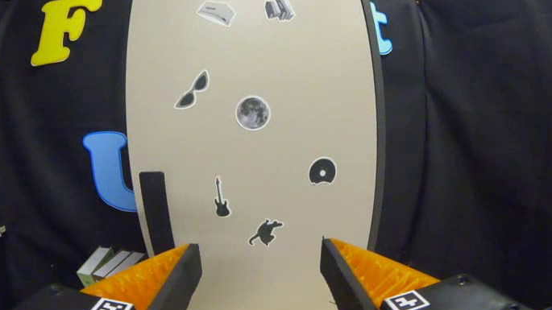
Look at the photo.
- Let me know the depth of the spot at pixel <389, 53>. Tell me briefly.
- The depth is 110.8 cm.
- What's the camera depth reading for the spot at pixel <400, 63>? Tell me briefly.
- It's about 113.1 cm away.
- Let me know the depth of the spot at pixel <447, 101>. Tell me briefly.
- The camera is 107.6 cm from the spot at pixel <447, 101>.
- Now find how far the spot at pixel <410, 205> is from the spot at pixel <382, 249>. Tell me briefly.
- About 32.2 cm apart.
- The spot at pixel <406, 105>: more than 250 cm from the lens or not?
- no
- Camera distance of the spot at pixel <382, 249>? Tell me briefly.
- About 133.3 cm from the camera.
- Give the 3D distance separating the spot at pixel <447, 101> and the spot at pixel <406, 105>. Tell me briefly.
- roughly 22.3 cm
